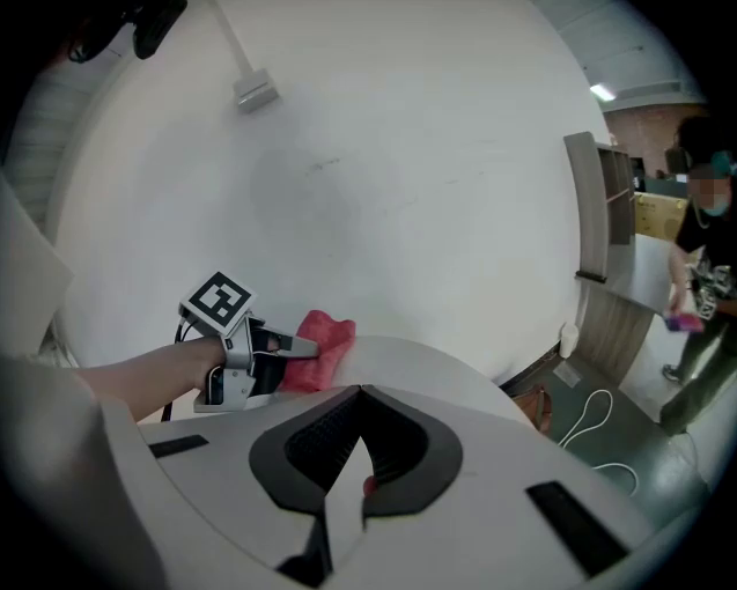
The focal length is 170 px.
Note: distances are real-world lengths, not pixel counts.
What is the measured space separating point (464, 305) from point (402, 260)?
23.7 centimetres

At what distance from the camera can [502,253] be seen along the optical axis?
0.428 meters

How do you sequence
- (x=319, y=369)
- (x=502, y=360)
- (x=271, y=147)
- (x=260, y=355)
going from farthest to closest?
(x=502, y=360)
(x=271, y=147)
(x=319, y=369)
(x=260, y=355)

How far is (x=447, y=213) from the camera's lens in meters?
0.377

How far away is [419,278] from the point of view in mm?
425

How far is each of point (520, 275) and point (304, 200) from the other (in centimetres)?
65.1

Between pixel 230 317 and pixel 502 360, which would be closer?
pixel 230 317

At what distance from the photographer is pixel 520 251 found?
0.431m

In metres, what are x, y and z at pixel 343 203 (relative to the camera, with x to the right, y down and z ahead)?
(-0.054, -0.197, 0.347)

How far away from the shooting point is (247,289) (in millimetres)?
182

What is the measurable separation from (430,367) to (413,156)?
1.370 ft

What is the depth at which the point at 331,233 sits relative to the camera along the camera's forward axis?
1.200 ft

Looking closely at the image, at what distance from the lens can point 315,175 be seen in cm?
32.0

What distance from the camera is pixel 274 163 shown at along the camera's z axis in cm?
29.8

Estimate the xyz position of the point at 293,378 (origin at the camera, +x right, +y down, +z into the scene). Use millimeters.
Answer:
(-109, 122, 227)

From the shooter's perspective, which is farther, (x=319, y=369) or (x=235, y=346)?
(x=319, y=369)

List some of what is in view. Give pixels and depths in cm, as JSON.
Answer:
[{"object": "cloth", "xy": [324, 343], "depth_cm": 27.6}]

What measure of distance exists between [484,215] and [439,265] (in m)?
0.185
